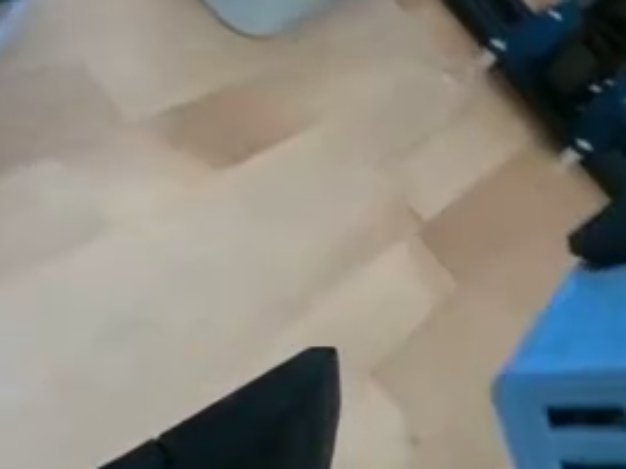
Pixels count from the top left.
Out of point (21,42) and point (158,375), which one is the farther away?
Point (21,42)
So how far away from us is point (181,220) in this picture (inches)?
Approx. 16.2 inches
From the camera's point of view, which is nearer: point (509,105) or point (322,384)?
Point (322,384)
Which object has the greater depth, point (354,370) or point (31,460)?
Point (354,370)
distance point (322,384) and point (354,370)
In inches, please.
Approx. 12.7 inches
